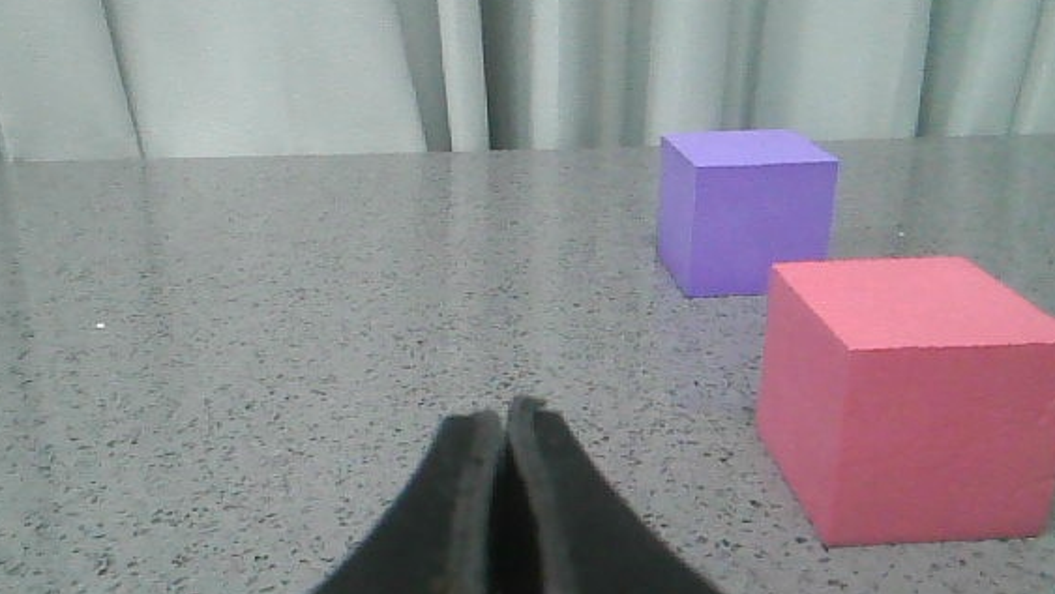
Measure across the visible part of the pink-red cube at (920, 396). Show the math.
Physical size ≈ 8.0 cm
Endpoints: (917, 259), (925, 540)
Apparent size = sqrt((925 - 917)^2 + (540 - 259)^2) = 281 px
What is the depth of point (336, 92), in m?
0.636
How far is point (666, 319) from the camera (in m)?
0.381
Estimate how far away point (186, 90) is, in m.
0.631
